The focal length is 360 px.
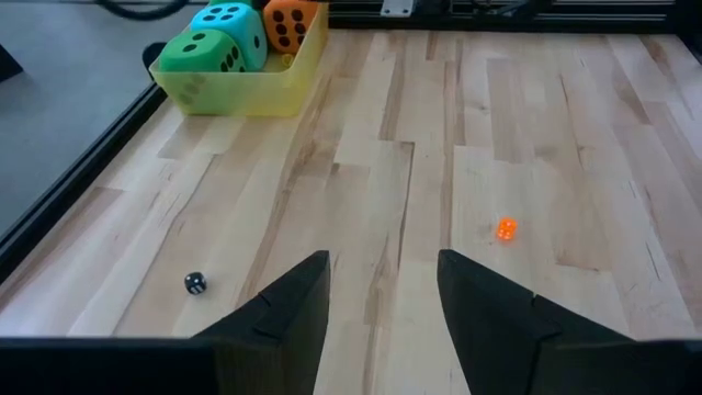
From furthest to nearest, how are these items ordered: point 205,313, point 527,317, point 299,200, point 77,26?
1. point 77,26
2. point 299,200
3. point 205,313
4. point 527,317

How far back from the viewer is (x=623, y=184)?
1.145 ft

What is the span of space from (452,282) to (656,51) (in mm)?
616

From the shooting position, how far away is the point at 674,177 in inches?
13.80

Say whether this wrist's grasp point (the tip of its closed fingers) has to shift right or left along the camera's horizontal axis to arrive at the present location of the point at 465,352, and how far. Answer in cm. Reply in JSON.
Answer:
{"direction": "right", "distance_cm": 1.7}

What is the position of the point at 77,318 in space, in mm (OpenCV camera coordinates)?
(-235, 100, 299)

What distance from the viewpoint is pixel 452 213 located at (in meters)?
0.342

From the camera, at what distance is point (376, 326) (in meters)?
0.278

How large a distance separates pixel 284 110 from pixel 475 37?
331mm

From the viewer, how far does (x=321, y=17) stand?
1.710ft

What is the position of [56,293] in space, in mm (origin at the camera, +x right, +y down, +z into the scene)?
(-267, 83, 316)

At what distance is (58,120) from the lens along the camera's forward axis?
2032 mm

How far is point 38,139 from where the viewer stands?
1928 millimetres

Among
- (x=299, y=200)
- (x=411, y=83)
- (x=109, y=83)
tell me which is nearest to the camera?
(x=299, y=200)

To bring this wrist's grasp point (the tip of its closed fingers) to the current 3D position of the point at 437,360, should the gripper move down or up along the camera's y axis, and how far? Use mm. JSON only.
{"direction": "down", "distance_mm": 98}

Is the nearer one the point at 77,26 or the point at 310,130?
the point at 310,130

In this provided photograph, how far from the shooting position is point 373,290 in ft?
0.974

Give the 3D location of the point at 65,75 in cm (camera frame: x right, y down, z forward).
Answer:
(-194.2, -84.4, 236.3)

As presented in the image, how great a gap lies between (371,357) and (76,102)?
2635mm

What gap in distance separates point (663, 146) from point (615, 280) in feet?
0.642

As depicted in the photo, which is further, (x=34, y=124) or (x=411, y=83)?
(x=34, y=124)

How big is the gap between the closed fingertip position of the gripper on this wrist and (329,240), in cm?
22.6

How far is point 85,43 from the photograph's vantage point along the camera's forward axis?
8.691ft

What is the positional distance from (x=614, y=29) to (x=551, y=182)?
1.176 ft

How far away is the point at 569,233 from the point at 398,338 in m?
0.184

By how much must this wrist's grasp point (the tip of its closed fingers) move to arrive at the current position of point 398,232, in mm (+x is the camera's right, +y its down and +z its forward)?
(32, 10, 223)

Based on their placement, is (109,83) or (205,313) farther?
(109,83)
